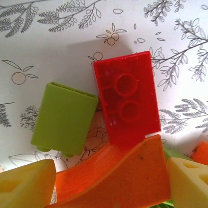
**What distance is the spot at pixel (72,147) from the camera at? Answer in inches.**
4.1 in

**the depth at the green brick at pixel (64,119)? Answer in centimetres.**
10.0 cm

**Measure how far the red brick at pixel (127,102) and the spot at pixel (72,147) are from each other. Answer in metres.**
0.044 m

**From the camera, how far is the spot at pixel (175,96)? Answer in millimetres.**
123 mm

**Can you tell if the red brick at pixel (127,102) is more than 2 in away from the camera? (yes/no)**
Yes

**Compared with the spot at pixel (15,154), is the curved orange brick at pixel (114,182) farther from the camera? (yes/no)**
No

